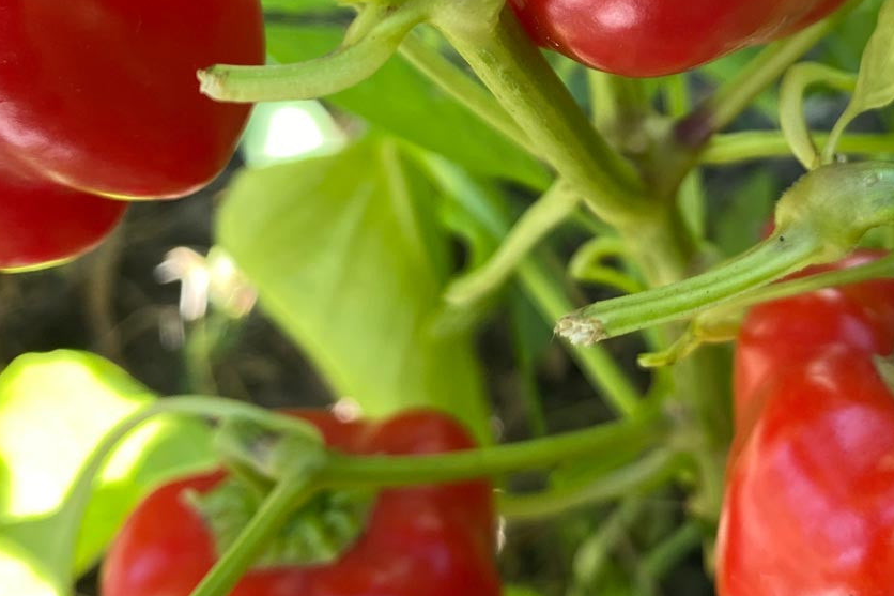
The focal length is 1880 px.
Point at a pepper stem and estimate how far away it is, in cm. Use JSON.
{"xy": [831, 238], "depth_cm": 20.9}
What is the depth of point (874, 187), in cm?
21.0
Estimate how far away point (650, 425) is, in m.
0.318
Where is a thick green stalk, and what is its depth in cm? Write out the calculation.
Location: (492, 457)
Endpoints: (317, 484), (666, 432)
Size in the image = sqrt((666 - 317)^2 + (484 - 432)^2) = 353 px
Physical size ≈ 5.2 cm
Depth = focal length * physical size / size in the image = 1880 * 5.2 / 353 = 27.7 cm
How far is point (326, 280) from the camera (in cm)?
34.9
